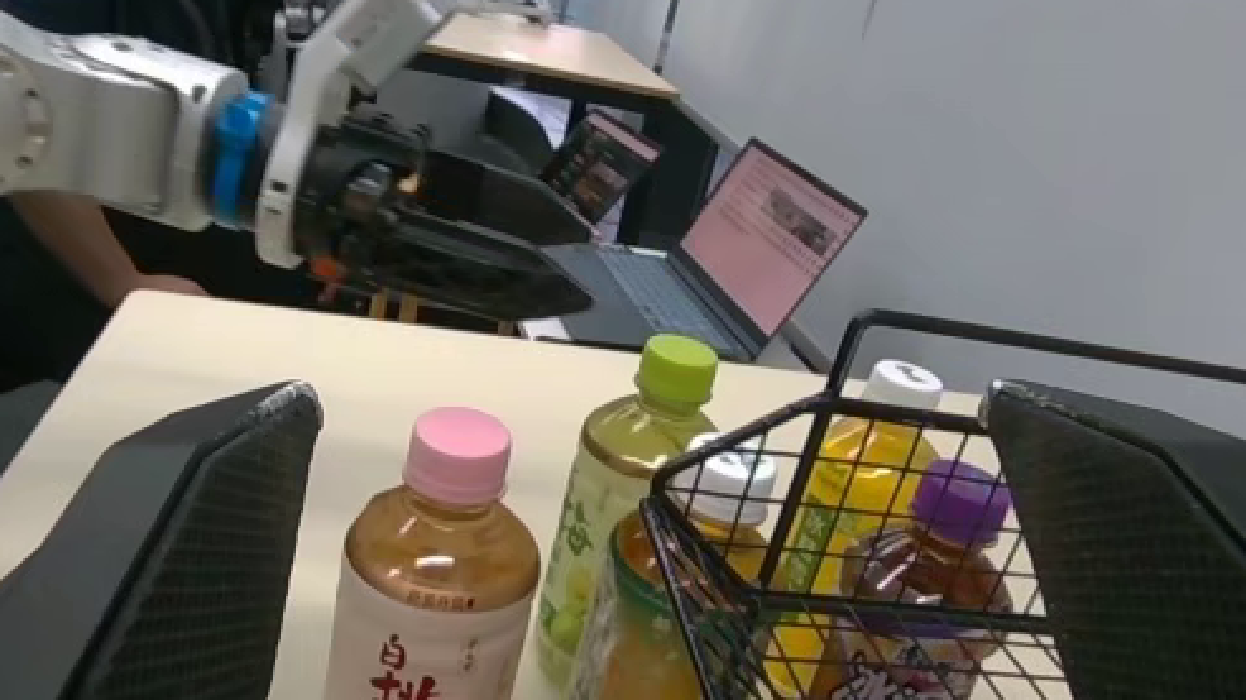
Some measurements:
Q: If the arm picks up objects in order from the right of the image to the left, which does it grab first, the cap at (458, 456) or the laptop?
A: the laptop
Q: Which direction, left or right, should a viewer glance to move from the laptop over to the cap at (458, 456) in this picture?
A: left
Q: In a y-up frame laid over the photo, is the y component of the offset vector from the laptop toward the cap at (458, 456) negative or positive?
A: negative
